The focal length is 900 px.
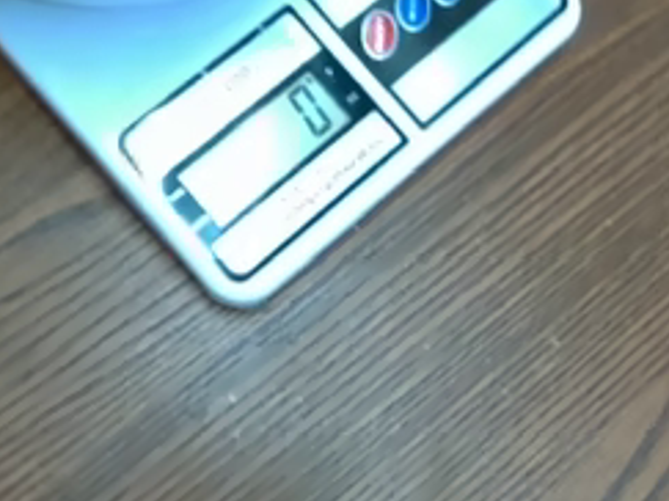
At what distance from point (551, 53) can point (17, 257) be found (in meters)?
0.182

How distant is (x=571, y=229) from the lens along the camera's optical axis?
282 mm

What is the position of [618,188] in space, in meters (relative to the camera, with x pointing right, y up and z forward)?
(0.090, 0.020, 0.288)

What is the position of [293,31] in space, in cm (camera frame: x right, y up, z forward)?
(-1.3, 6.6, 26.7)

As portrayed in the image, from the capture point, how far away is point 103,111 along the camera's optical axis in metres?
0.255

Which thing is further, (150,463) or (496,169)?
(496,169)

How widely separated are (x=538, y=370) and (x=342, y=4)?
0.125m

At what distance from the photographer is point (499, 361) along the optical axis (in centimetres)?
27.0

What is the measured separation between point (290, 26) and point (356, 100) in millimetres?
30

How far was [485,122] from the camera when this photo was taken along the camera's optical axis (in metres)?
0.289

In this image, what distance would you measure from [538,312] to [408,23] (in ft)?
0.317

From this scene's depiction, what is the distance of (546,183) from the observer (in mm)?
286

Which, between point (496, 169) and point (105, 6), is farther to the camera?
point (496, 169)

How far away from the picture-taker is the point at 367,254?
27.4cm

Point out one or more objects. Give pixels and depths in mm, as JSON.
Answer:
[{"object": "white scale", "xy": [328, 92], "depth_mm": 266}]

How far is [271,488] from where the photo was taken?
10.02 inches

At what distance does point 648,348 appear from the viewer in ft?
0.904
